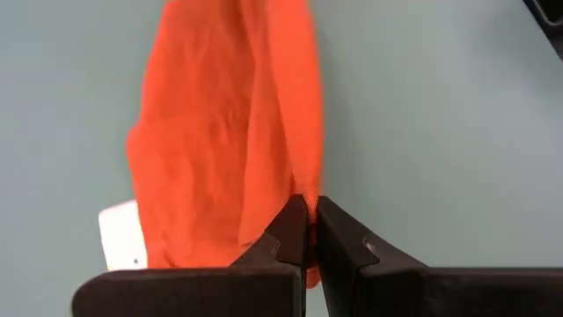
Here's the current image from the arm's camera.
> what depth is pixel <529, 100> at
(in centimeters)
20.2 centimeters
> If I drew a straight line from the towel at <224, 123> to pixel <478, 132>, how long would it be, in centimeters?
18.0 centimeters
